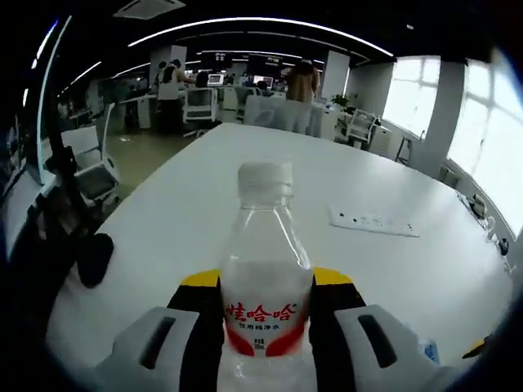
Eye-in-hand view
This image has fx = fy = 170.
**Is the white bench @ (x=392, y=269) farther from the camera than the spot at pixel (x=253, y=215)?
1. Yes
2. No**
1. Yes

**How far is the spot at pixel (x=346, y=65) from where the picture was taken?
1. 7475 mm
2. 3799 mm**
2. 3799 mm

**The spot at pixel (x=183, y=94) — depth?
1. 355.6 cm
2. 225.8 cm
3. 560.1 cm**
2. 225.8 cm

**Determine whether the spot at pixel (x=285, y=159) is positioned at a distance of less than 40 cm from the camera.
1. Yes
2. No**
2. No

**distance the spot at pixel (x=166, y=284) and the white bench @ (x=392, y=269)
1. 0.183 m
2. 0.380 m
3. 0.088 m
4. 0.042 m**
2. 0.380 m

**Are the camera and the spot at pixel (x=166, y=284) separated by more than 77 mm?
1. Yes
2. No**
1. Yes

